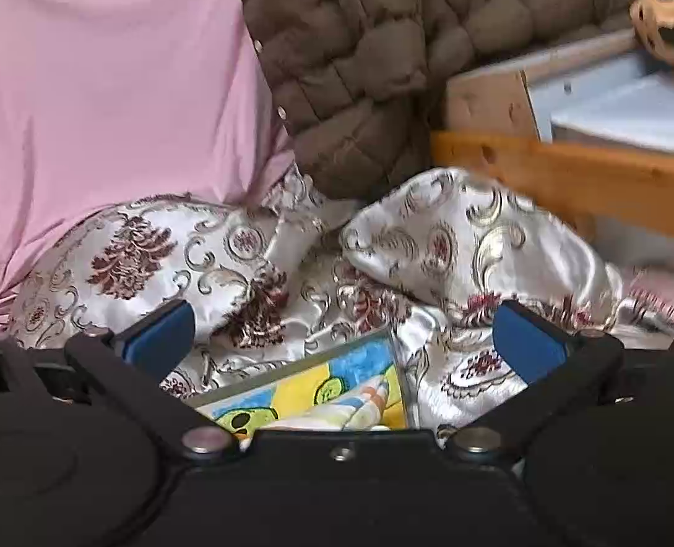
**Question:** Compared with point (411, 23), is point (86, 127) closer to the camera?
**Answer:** no

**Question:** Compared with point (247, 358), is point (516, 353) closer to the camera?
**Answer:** yes

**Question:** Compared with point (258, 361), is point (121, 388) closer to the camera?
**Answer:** yes

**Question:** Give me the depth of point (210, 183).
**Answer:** about 101.0 cm

